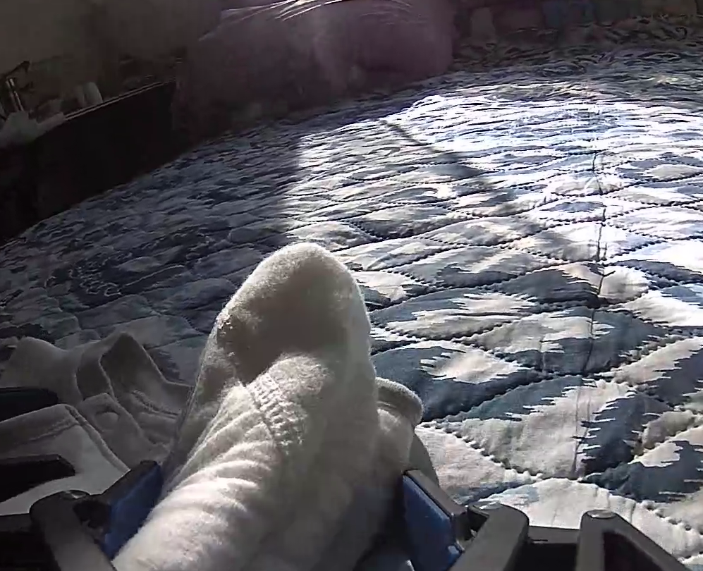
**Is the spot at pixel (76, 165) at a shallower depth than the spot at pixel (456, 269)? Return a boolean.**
False

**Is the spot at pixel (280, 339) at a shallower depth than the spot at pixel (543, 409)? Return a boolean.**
True

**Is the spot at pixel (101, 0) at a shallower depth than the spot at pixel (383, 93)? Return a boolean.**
False

